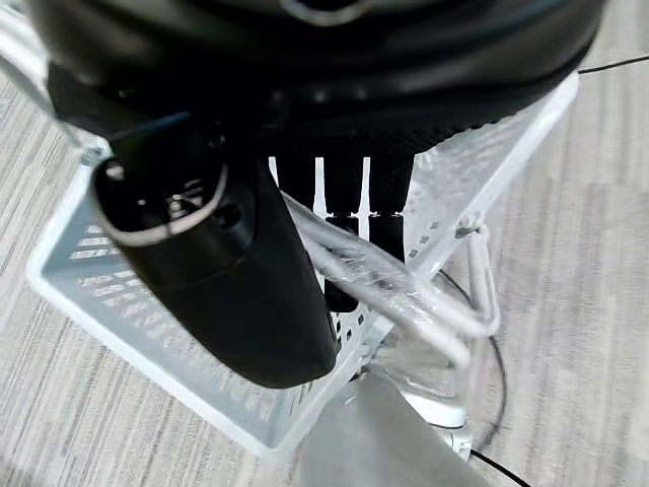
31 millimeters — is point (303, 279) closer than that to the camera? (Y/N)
N.
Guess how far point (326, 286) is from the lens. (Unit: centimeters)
12.8 centimeters.
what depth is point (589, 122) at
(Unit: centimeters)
63.6 centimeters.
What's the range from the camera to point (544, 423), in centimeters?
53.1 centimeters.
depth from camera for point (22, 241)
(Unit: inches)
33.3 inches.
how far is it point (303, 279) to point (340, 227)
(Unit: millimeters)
49 millimeters.
